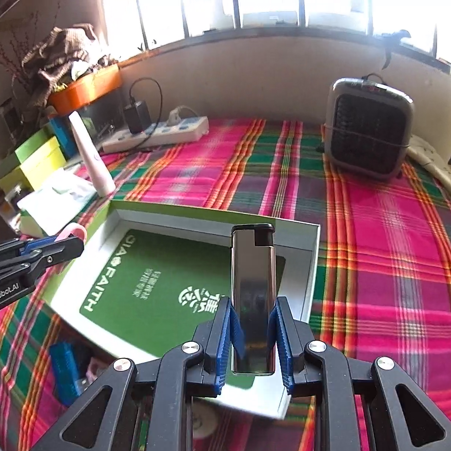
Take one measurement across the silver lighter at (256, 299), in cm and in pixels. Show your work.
Actual size ≈ 2.1 cm
Opposite edges: (232, 299), (275, 299)
Size in the image = 275 − 232 = 43 px
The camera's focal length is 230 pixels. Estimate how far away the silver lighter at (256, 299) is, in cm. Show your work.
Depth = focal length × actual size ÷ size in the image = 230 × 2.1 ÷ 43 = 11.2 cm
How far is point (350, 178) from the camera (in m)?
0.283
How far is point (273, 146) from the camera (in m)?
0.350
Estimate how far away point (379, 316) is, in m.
0.163
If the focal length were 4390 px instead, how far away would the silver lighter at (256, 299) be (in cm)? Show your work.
Depth = focal length × actual size ÷ size in the image = 4390 × 2.1 ÷ 43 = 214.4 cm
